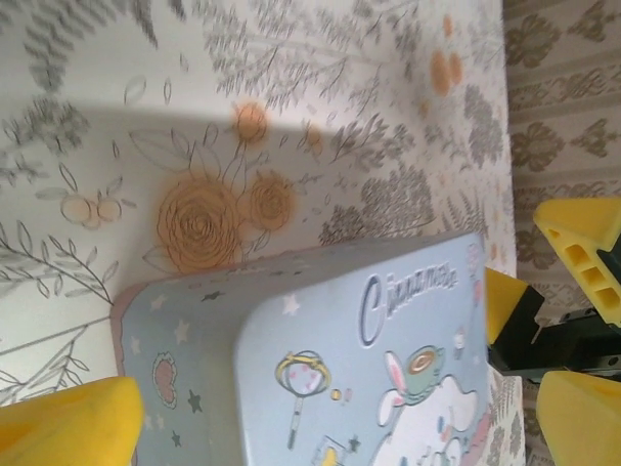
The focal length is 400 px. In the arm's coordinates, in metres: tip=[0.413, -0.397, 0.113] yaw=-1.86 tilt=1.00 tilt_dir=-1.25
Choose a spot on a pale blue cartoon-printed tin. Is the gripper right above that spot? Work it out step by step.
Pale blue cartoon-printed tin: pixel (317, 369)
Where the gripper would land: (286, 380)
Gap right in the image ≈ 0.012 m
Gap up in the image ≈ 0.001 m
Image right, in the arm's axes = (cos(yaw), sin(yaw)) = (cos(-1.86), sin(-1.86)) = (-0.285, -0.958)
Image up, in the arm's axes = (-sin(yaw), cos(yaw)) = (0.958, -0.285)
Move = gap right * image right + gap up * image up = 0.012 * (-0.285, -0.958) + 0.001 * (0.958, -0.285) = (-0.002, -0.012) m
New position = tip + move = (0.413, -0.397) + (-0.002, -0.012) = (0.411, -0.409) m
Length of the move = sqrt((-0.002)^2 + (-0.012)^2) = 0.012 m
Lined up (within 0.02 m)? 0.012 < 0.02, so yes
